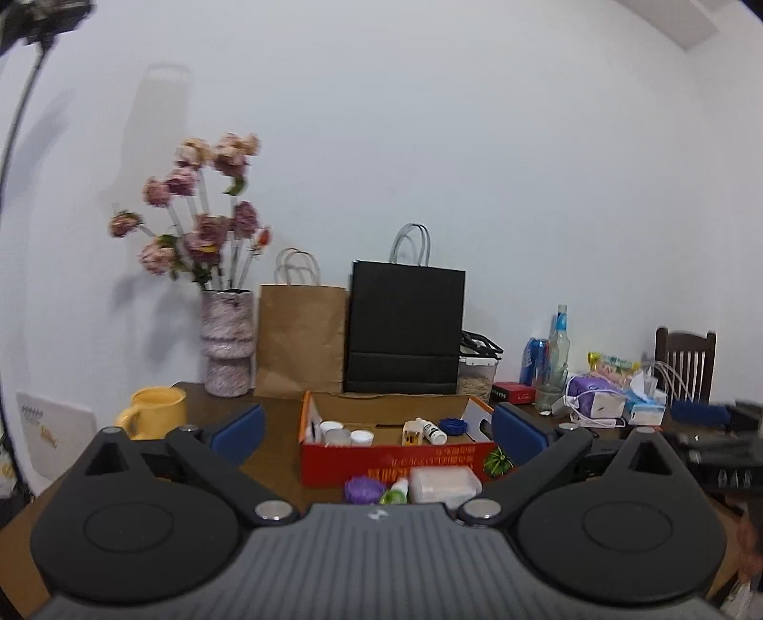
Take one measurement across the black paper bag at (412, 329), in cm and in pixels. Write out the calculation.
Physical span ≈ 26.1 cm
Edges: (346, 325), (462, 332)
Span in the image = √((462 - 346)² + (332 - 325)²) = 116 px
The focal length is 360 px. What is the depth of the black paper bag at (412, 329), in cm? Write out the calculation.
Distance from the camera = focal length · physical span / span in the image = 360 · 26.1 / 116 = 81.0 cm
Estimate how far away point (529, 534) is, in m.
0.050
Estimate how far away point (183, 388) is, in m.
0.757
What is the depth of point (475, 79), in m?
0.845
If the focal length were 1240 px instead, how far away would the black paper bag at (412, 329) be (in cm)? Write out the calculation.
Distance from the camera = focal length · physical span / span in the image = 1240 · 26.1 / 116 = 279.0 cm
